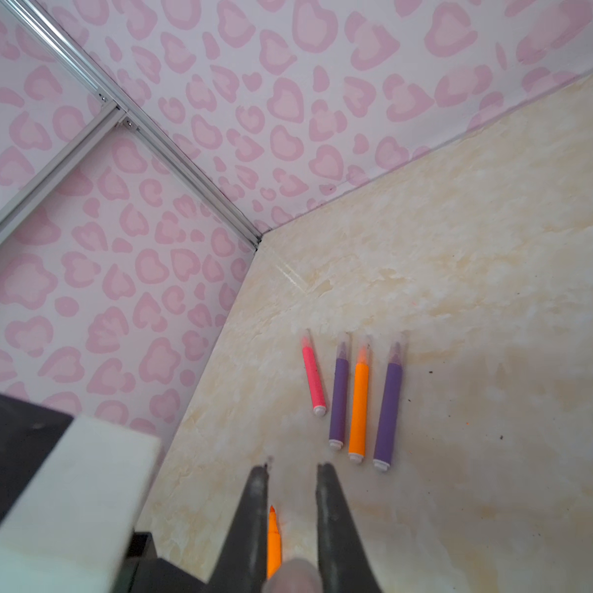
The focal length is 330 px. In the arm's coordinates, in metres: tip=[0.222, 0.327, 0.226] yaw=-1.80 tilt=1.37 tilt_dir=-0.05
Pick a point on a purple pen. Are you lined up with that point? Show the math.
Purple pen: pixel (398, 351)
Where the gripper would land, going straight down: (524, 592)
Gap right in the image: about -0.030 m
Gap up in the image: about 0.194 m
Image right, in the arm's axes = (cos(yaw), sin(yaw)) = (cos(-1.80), sin(-1.80)) = (-0.227, -0.974)
Image up, in the arm's axes = (-sin(yaw), cos(yaw)) = (0.974, -0.227)
Move = gap right * image right + gap up * image up = -0.030 * (-0.227, -0.974) + 0.194 * (0.974, -0.227) = (0.196, -0.015) m
Goal = tip + move = (0.222, 0.327) + (0.196, -0.015) = (0.418, 0.312) m
Length of the move = sqrt(0.196^2 + (-0.015)^2) = 0.197 m
Lined up (within 0.02 m)? 0.197 >= 0.02, so no
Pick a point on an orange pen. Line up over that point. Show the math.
Orange pen: pixel (361, 371)
Where the gripper would land, going straight down: (524, 592)
Gap right in the image: about -0.074 m
Gap up in the image: about 0.187 m
Image right, in the arm's axes = (cos(yaw), sin(yaw)) = (cos(-1.80), sin(-1.80)) = (-0.227, -0.974)
Image up, in the arm's axes = (-sin(yaw), cos(yaw)) = (0.974, -0.227)
Move = gap right * image right + gap up * image up = -0.074 * (-0.227, -0.974) + 0.187 * (0.974, -0.227) = (0.199, 0.030) m
Goal = tip + move = (0.222, 0.327) + (0.199, 0.030) = (0.421, 0.357) m
Length of the move = sqrt(0.199^2 + 0.030^2) = 0.201 m
Lined up to begin with (within 0.02 m)? 0.201 >= 0.02, so no
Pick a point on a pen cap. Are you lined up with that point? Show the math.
Pen cap: pixel (345, 336)
Where the gripper would land, going straight down: (524, 592)
Gap right in the image: about -0.091 m
Gap up in the image: about 0.251 m
Image right, in the arm's axes = (cos(yaw), sin(yaw)) = (cos(-1.80), sin(-1.80)) = (-0.227, -0.974)
Image up, in the arm's axes = (-sin(yaw), cos(yaw)) = (0.974, -0.227)
Move = gap right * image right + gap up * image up = -0.091 * (-0.227, -0.974) + 0.251 * (0.974, -0.227) = (0.265, 0.032) m
Goal = tip + move = (0.222, 0.327) + (0.265, 0.032) = (0.487, 0.359) m
Length of the move = sqrt(0.265^2 + 0.032^2) = 0.267 m
Lined up (within 0.02 m)? 0.267 >= 0.02, so no
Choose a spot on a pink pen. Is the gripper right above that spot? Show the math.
Pink pen: pixel (315, 386)
Where the gripper would land, going straight down: (524, 592)
Gap right in the image: about -0.139 m
Gap up in the image: about 0.199 m
Image right, in the arm's axes = (cos(yaw), sin(yaw)) = (cos(-1.80), sin(-1.80)) = (-0.227, -0.974)
Image up, in the arm's axes = (-sin(yaw), cos(yaw)) = (0.974, -0.227)
Move = gap right * image right + gap up * image up = -0.139 * (-0.227, -0.974) + 0.199 * (0.974, -0.227) = (0.225, 0.090) m
Goal = tip + move = (0.222, 0.327) + (0.225, 0.090) = (0.447, 0.417) m
Length of the move = sqrt(0.225^2 + 0.090^2) = 0.242 m
Lined up (within 0.02 m)? 0.242 >= 0.02, so no
